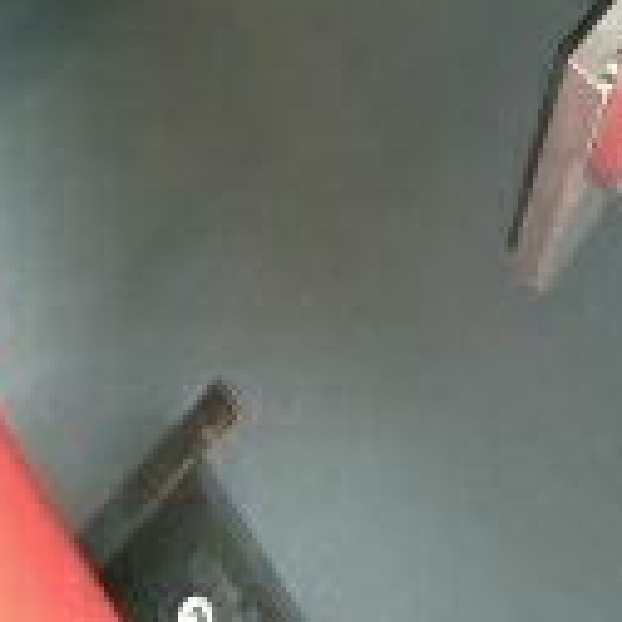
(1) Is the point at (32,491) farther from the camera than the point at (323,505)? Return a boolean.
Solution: False
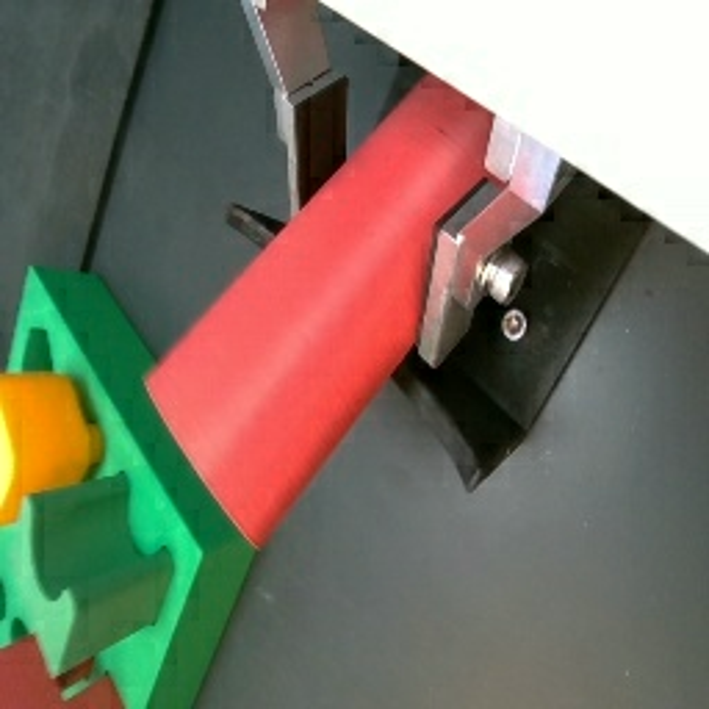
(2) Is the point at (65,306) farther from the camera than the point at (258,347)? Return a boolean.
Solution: True
